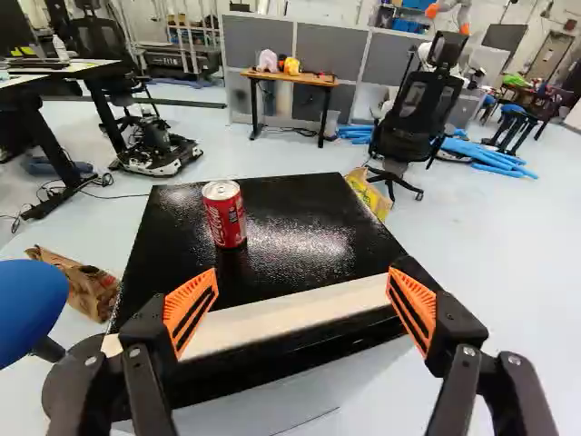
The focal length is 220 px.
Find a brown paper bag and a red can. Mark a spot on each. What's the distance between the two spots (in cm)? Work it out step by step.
Brown paper bag: at (93, 288), depth ≈ 88.7 cm
Red can: at (222, 195), depth ≈ 31.4 cm
Offset in the image plane ≈ 80.7 cm
Depth offset = 88.7 - 31.4 = 57.3 cm
Total distance = √(offset in the image plane² + depth offset²) = √(80.7² + 57.3²) = 99.0 cm
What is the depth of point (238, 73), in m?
2.72
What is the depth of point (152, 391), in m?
0.09
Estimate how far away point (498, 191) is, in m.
2.34
